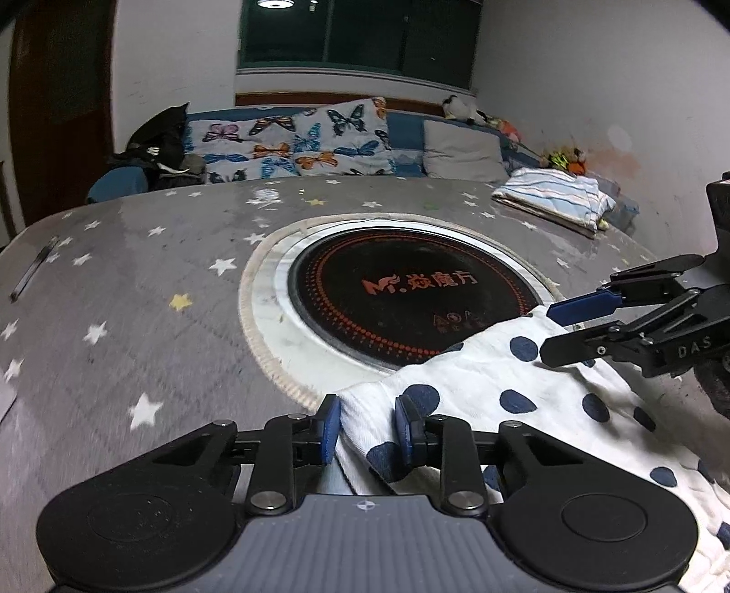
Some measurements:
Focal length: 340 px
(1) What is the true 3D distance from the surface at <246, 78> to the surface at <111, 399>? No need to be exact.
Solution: 2.53 metres
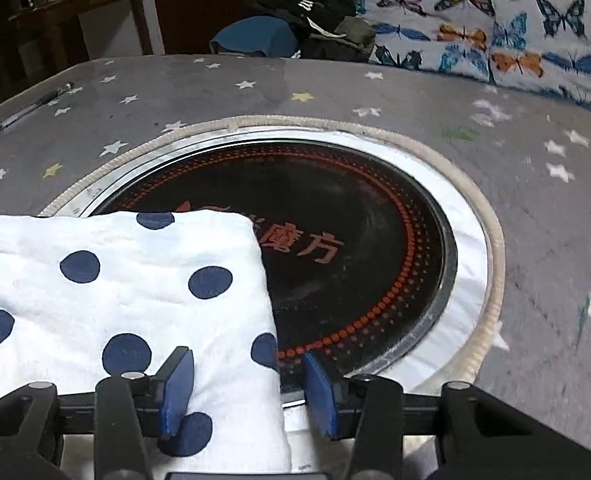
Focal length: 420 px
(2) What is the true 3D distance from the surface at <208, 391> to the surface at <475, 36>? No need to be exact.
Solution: 1.74 metres
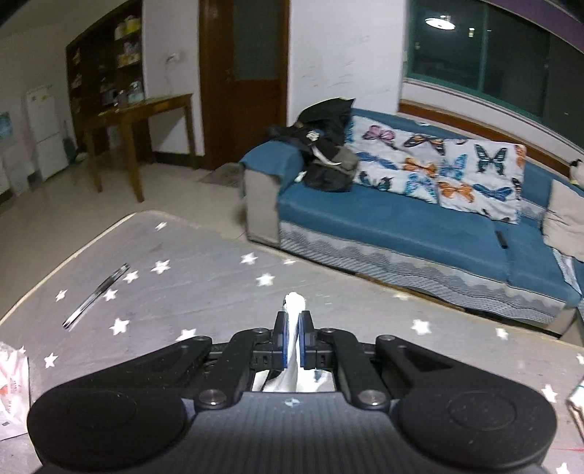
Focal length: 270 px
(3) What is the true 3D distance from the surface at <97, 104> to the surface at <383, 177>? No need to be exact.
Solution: 4.18 metres
